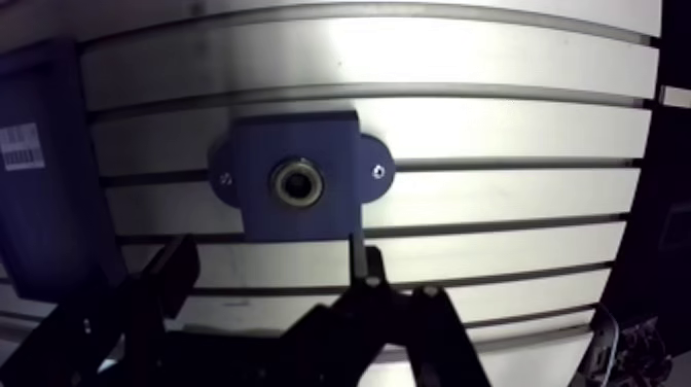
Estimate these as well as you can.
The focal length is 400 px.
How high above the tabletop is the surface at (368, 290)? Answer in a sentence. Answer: It's 14.1 centimetres up.
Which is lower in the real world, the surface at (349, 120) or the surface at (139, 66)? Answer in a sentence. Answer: It's the surface at (139, 66).
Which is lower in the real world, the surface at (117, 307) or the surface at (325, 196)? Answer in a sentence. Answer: The surface at (325, 196) is lower.
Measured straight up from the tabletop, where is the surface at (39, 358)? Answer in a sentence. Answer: It's 18.2 centimetres up.
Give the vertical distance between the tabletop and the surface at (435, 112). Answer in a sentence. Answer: It's 0.0 centimetres up.
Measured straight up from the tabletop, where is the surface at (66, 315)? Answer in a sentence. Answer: It's 16.0 centimetres up.
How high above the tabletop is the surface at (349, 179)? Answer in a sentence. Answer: It's 2.5 centimetres up.
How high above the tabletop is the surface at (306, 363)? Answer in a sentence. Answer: It's 17.8 centimetres up.
